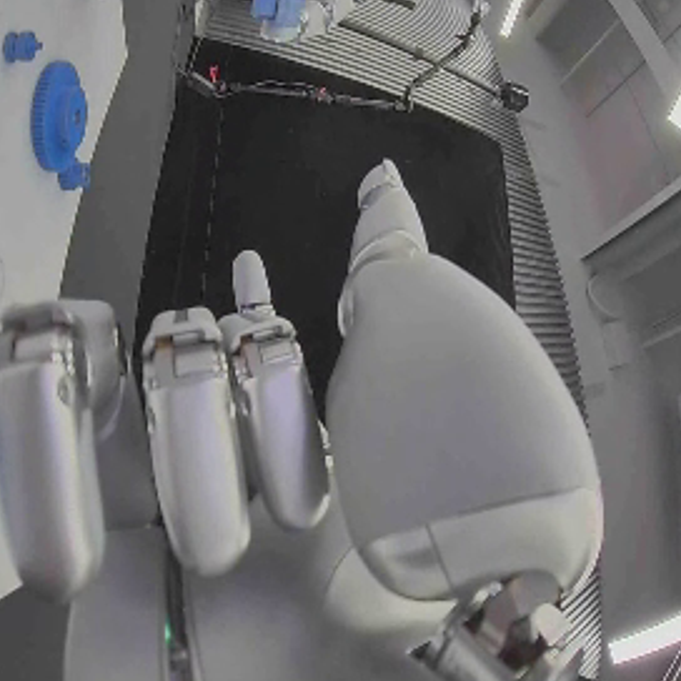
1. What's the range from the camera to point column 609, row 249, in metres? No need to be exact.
It's 1.52 m away.
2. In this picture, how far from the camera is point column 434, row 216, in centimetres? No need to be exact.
Looks like 112 cm.
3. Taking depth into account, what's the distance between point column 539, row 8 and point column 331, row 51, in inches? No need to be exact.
109 in or so.
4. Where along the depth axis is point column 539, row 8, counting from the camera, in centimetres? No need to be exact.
It's roughly 222 cm from the lens.
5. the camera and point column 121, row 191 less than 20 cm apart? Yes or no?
no
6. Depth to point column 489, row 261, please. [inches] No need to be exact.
Roughly 47 in from the viewpoint.
